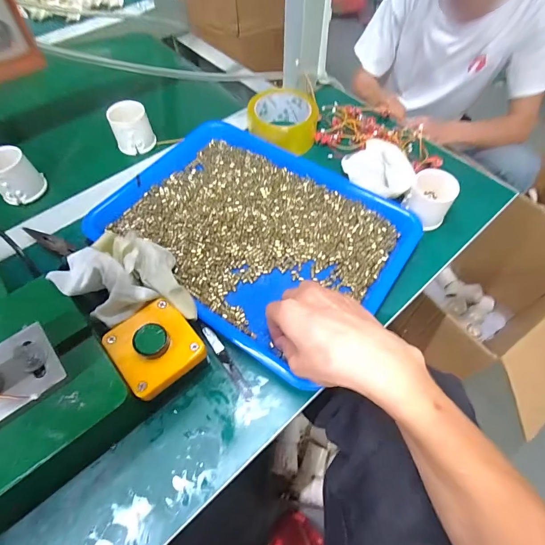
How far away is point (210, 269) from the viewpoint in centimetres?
39.4

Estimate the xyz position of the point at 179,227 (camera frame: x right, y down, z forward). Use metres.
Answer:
(-0.114, -0.055, 0.420)

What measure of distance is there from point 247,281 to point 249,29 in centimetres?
120.8

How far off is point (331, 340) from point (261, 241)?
7.36 inches

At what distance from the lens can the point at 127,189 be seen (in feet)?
1.410

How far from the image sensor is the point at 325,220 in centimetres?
42.7

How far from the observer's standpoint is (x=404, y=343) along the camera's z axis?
0.846 ft

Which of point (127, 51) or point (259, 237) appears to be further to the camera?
point (127, 51)

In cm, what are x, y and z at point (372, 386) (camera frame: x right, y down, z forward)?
(7.0, 8.0, 24.3)

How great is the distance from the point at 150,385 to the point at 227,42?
1.308 m

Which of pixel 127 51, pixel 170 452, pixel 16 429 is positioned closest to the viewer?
pixel 16 429

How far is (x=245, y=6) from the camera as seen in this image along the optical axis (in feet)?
3.878

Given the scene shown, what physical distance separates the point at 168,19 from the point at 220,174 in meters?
0.492

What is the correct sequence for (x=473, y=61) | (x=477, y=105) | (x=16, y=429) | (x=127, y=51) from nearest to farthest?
(x=16, y=429) < (x=127, y=51) < (x=473, y=61) < (x=477, y=105)

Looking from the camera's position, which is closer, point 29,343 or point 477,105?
point 29,343

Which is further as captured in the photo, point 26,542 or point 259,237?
point 259,237

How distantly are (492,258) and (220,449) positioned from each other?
3.173 ft

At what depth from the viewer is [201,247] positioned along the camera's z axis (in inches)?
15.96

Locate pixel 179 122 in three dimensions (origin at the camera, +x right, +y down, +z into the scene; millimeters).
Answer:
(-255, -410, 940)

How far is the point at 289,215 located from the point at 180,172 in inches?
6.50

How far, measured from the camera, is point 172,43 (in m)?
0.806

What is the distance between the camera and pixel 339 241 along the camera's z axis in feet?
1.343

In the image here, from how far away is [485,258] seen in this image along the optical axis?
3.256 ft
